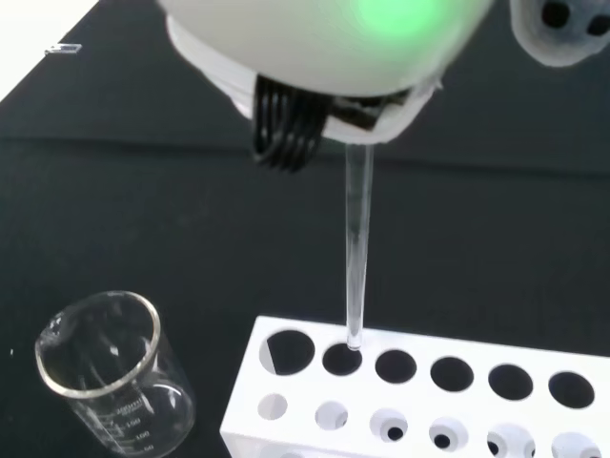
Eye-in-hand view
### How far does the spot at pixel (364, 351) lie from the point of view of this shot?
31.8 centimetres

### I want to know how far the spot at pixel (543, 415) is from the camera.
28.7 centimetres

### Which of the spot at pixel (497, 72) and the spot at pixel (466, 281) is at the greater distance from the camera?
the spot at pixel (497, 72)

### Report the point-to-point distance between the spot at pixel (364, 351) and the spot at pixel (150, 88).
48.9 centimetres

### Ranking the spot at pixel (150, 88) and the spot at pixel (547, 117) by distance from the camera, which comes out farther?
the spot at pixel (150, 88)

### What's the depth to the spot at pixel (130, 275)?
48.8 centimetres

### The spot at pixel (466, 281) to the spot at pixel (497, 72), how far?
30.2 centimetres

